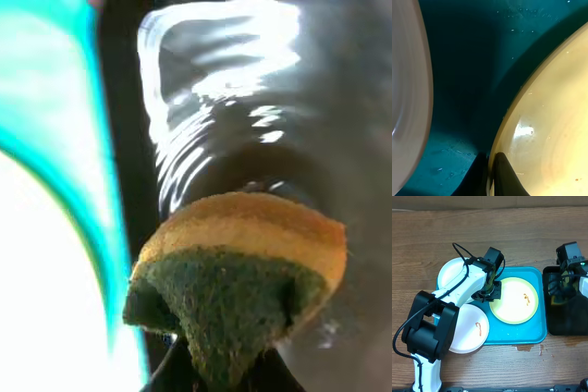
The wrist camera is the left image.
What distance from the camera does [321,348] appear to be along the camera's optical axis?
167mm

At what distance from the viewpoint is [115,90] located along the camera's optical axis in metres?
0.15

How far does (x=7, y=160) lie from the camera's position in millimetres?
166

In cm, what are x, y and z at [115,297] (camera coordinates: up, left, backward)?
(-4.9, 3.8, -17.2)

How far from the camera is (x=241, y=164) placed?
0.15 metres

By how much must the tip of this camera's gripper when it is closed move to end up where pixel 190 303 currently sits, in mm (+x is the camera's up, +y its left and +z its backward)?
(11, 8, 18)

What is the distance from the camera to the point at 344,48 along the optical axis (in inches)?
5.45

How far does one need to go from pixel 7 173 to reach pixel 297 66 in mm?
137

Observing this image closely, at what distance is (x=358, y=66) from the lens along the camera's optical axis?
5.48 inches

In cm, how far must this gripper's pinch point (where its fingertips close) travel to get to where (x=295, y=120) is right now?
9.1

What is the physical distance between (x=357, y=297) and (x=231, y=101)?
0.351 ft

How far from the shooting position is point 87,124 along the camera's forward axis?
0.517 ft

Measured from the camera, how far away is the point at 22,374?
7.40 inches

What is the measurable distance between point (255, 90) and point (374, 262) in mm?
94

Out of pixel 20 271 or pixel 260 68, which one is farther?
pixel 20 271

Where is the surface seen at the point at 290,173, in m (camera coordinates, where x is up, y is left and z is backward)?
(0.010, -0.041, -0.151)

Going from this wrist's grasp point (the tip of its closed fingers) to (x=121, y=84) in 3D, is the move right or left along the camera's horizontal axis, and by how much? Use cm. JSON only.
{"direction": "left", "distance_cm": 3.8}

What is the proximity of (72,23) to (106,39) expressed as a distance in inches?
0.61

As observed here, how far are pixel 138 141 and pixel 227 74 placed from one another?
4.7 centimetres

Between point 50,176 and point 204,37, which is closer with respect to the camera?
point 204,37

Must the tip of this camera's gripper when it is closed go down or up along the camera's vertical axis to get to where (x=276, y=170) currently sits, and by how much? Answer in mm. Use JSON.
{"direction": "up", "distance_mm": 46}

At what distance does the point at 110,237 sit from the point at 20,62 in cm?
8.5

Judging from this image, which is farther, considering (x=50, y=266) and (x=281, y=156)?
(x=50, y=266)

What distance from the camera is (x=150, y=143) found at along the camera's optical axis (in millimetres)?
156

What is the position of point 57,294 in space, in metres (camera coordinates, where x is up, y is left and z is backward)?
(-0.048, 0.067, -0.176)
